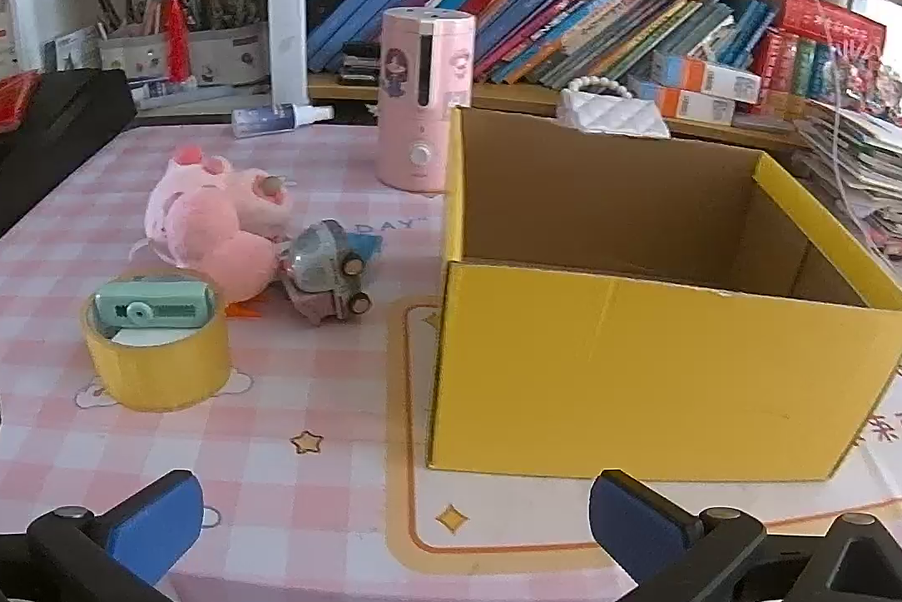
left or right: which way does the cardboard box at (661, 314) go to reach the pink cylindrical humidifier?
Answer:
left
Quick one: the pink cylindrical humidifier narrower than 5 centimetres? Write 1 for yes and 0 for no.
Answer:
0
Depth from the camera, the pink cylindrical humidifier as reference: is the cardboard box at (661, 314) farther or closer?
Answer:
closer
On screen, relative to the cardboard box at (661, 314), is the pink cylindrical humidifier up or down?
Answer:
up
